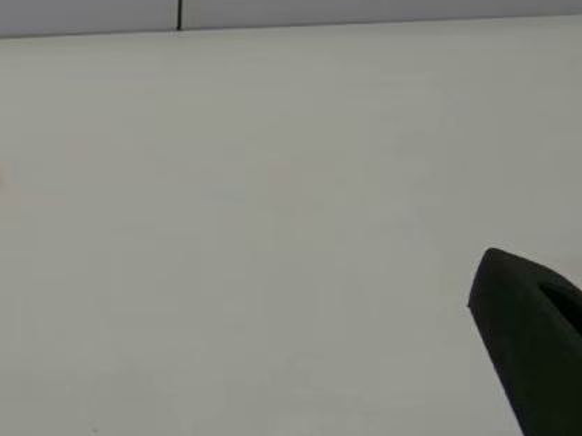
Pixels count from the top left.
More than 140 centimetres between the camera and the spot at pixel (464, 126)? no
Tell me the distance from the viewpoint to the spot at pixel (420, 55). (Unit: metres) approximately 0.720 metres
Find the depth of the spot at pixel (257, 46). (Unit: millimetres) approximately 715 millimetres
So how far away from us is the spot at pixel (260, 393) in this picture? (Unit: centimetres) approximately 40.3 centimetres
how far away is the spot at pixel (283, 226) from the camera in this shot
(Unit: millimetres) approximately 516 millimetres
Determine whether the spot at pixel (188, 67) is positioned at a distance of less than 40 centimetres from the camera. no
